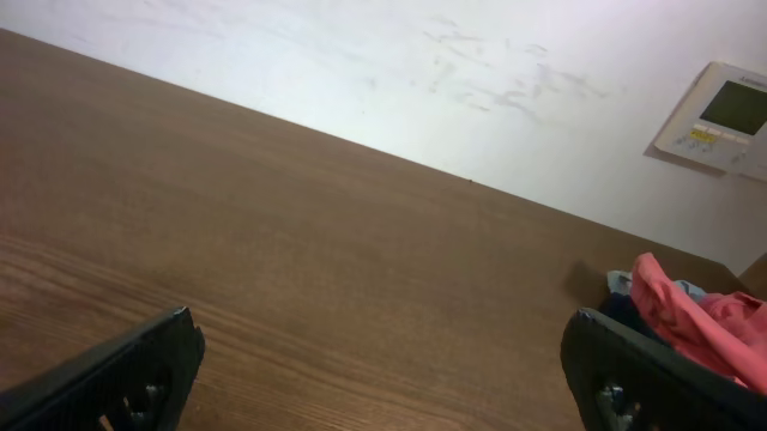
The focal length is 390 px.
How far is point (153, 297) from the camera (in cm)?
28.7
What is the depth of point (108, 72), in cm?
58.9
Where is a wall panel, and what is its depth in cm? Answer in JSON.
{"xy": [719, 120], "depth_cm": 53.4}
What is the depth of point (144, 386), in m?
0.075
